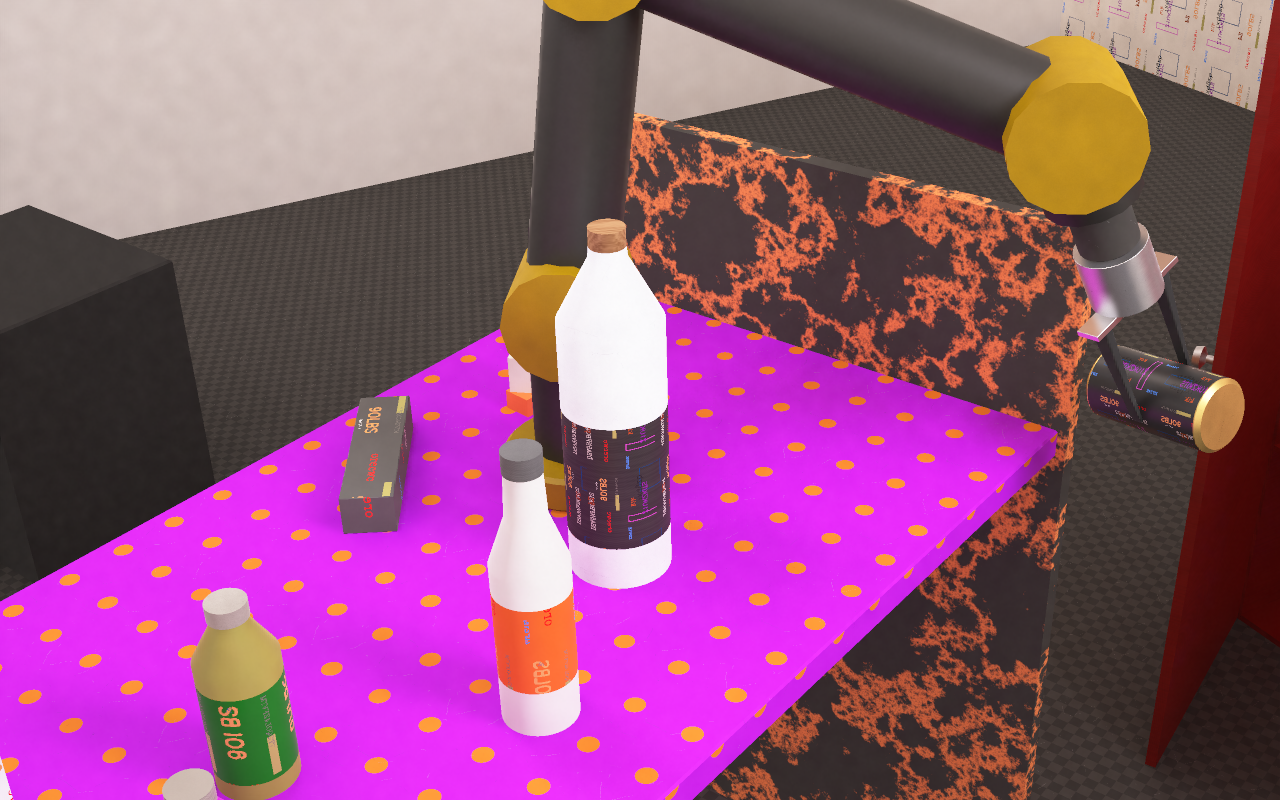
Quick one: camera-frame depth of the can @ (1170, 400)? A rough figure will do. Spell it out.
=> One hundred thirty-four centimetres
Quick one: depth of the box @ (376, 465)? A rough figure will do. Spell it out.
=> One hundred forty-five centimetres
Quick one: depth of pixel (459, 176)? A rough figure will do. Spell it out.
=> Four hundred six centimetres
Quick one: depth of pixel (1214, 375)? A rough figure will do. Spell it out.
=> One hundred thirty-four centimetres
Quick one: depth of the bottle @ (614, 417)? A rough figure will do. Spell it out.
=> One hundred twenty-five centimetres
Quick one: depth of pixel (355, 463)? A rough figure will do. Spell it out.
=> One hundred forty-five centimetres
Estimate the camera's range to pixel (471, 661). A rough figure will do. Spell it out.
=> One hundred twenty-six centimetres
